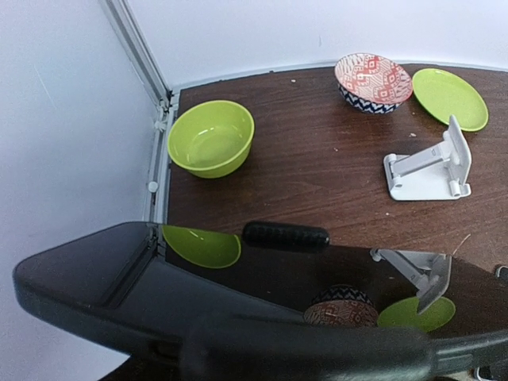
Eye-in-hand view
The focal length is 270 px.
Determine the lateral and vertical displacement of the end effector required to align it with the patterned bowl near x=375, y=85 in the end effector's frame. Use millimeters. Right: 180 millimeters / up: 97 millimeters.
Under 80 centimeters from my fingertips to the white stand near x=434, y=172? Yes.
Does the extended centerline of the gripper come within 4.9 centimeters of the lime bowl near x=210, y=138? No.
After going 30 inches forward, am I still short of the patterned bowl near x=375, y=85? No.
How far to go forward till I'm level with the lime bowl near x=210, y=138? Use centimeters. 30.4 centimeters.
